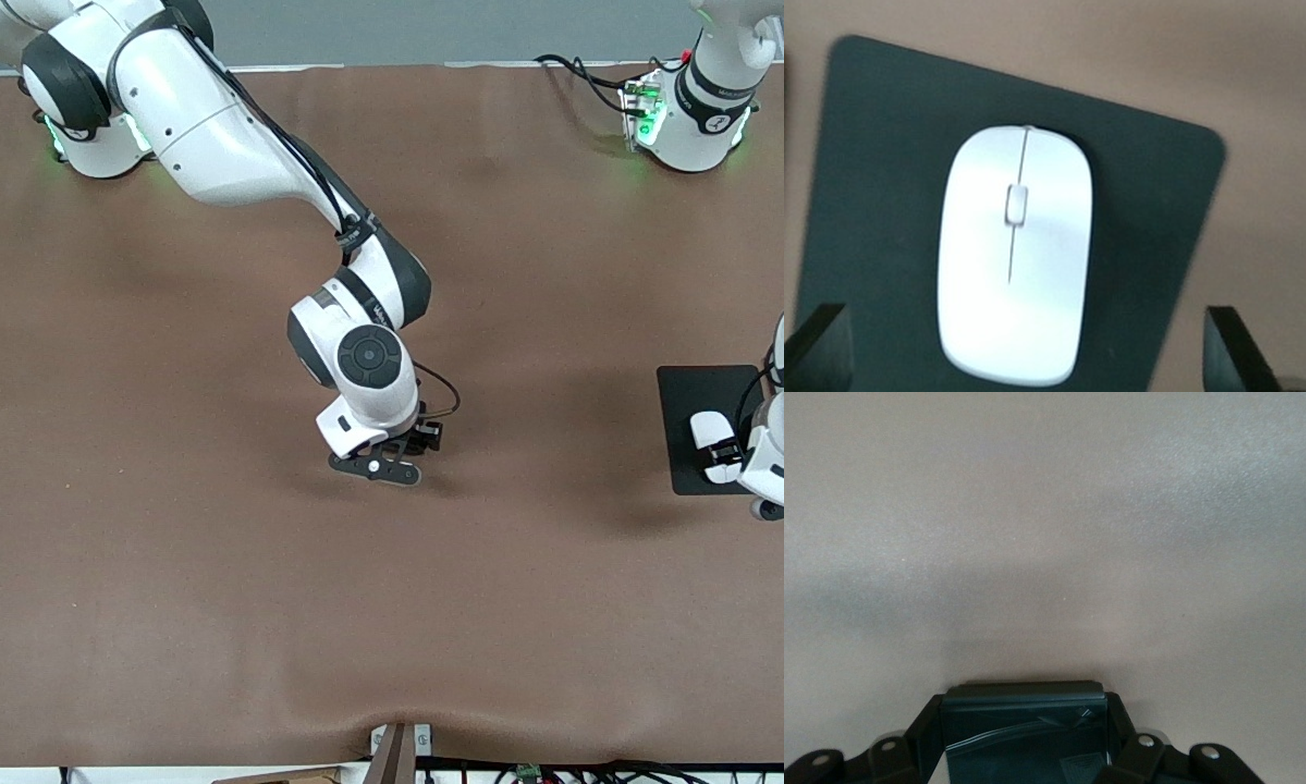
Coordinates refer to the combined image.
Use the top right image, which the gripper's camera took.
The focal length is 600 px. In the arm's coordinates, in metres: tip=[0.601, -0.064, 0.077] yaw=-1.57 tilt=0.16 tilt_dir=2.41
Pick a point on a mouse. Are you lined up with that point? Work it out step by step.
Mouse: at (1013, 253)
Where the gripper would land: (1054, 244)
Gap right in the image: about -0.015 m
Gap up in the image: about -0.003 m
Image right, in the arm's axes = (cos(yaw), sin(yaw)) = (cos(-1.57), sin(-1.57)) = (0.001, -1.000)
Image up, in the arm's axes = (-sin(yaw), cos(yaw)) = (1.000, 0.001)
Move = gap right * image right + gap up * image up = -0.015 * (0.001, -1.000) + (-0.003) * (1.000, 0.001) = (-0.003, 0.015) m
Goal = tip + move = (0.601, -0.064) + (-0.003, 0.015) = (0.598, -0.049) m
Distance to move = sqrt((-0.003)^2 + 0.015^2) = 0.015 m
Lined up (within 0.02 m)? 0.015 < 0.02, so yes
